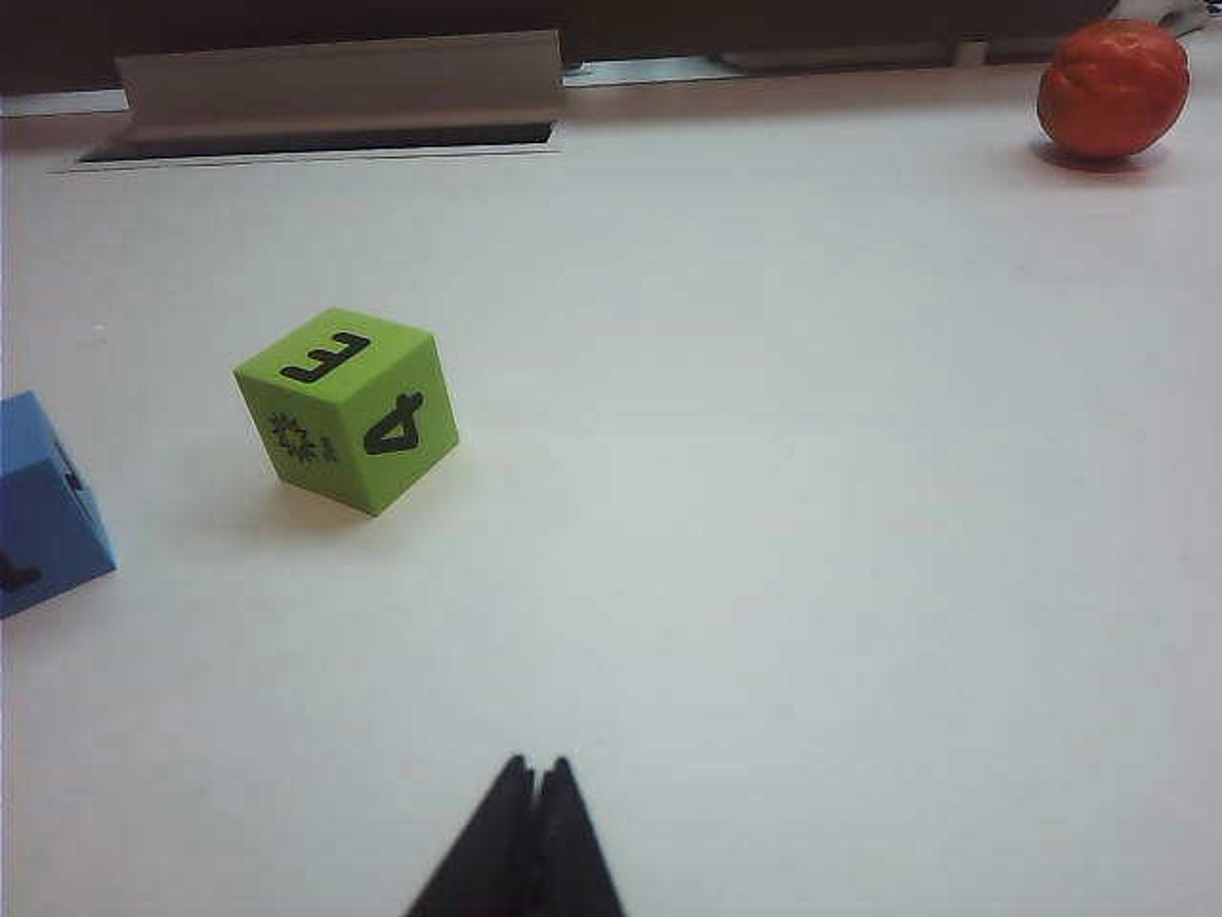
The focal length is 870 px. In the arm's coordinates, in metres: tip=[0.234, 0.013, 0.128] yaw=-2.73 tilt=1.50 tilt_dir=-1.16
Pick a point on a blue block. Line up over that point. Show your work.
Blue block: at (52, 535)
Where the gripper would land: below the picture
Gap right in the picture ≈ -0.186 m
Gap up in the picture ≈ 0.158 m
Picture right, in the arm's axes = (cos(yaw), sin(yaw)) = (cos(-2.73), sin(-2.73)) = (-0.916, -0.400)
Picture up, in the arm's axes = (-sin(yaw), cos(yaw)) = (0.400, -0.916)
Move = gap right × picture right + gap up × picture up = -0.186 × (-0.916, -0.400) + 0.158 × (0.400, -0.916) = (0.234, -0.070) m
Target = tip + move = (0.234, 0.013) + (0.234, -0.070) = (0.468, -0.057) m
Length of the move = √(0.234² + (-0.070)²) = 0.244 m
Lined up to begin with (within 0.02 m)? 0.244 ≥ 0.02, so no
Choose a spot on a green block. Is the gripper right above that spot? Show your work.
Green block: at (346, 396)
Where the gripper would land: below the picture
Gap right in the picture ≈ -0.090 m
Gap up in the picture ≈ 0.189 m
Picture right, in the arm's axes = (cos(yaw), sin(yaw)) = (cos(-2.73), sin(-2.73)) = (-0.916, -0.400)
Picture up, in the arm's axes = (-sin(yaw), cos(yaw)) = (0.400, -0.916)
Move = gap right × picture right + gap up × picture up = -0.090 × (-0.916, -0.400) + 0.189 × (0.400, -0.916) = (0.158, -0.137) m
Target = tip + move = (0.234, 0.013) + (0.158, -0.137) = (0.392, -0.124) m
Length of the move = √(0.158² + (-0.137)²) = 0.209 m
Lined up (within 0.02 m)? 0.209 ≥ 0.02, so no
